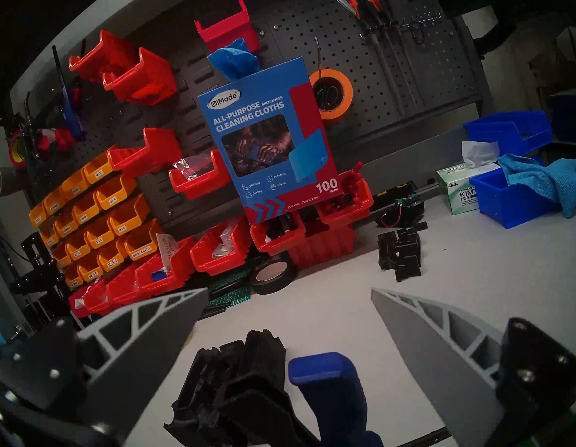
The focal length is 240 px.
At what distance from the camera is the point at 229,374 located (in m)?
0.26

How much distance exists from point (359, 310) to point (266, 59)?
580 mm

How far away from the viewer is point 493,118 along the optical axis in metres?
0.51

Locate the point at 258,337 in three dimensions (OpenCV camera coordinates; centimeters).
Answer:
(-3.9, 14.8, 30.5)

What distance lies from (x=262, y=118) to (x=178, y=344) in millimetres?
371

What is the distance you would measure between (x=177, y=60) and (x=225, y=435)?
0.73m

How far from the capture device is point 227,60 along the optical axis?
36.5 centimetres

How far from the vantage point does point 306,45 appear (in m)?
0.53

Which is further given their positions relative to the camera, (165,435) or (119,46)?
(119,46)

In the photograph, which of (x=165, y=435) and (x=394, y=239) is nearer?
(x=165, y=435)

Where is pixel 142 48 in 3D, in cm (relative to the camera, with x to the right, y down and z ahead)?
(-28.9, -34.7, 41.2)

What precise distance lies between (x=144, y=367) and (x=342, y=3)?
2.122 ft

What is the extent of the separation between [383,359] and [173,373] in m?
0.35

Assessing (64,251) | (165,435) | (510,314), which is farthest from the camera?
(64,251)

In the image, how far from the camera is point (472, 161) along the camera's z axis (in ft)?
1.55

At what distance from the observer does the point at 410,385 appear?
0.22 meters

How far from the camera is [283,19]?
0.52m

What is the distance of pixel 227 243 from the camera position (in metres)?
0.51

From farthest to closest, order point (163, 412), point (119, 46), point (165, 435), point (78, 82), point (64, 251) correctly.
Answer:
point (64, 251), point (78, 82), point (119, 46), point (163, 412), point (165, 435)

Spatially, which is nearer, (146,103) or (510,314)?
(510,314)

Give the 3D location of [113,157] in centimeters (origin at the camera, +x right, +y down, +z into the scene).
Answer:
(-37.0, -14.2, 47.0)

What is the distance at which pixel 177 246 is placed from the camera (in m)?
0.64

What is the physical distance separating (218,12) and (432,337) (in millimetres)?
741
